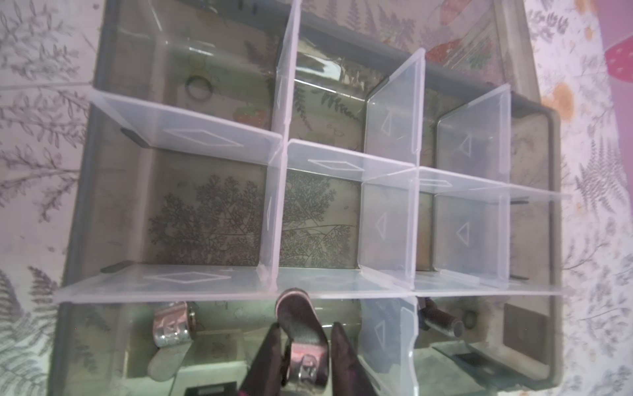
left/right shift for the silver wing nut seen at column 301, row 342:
left: 0.3 centimetres
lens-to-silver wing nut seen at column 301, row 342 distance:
8.6 centimetres
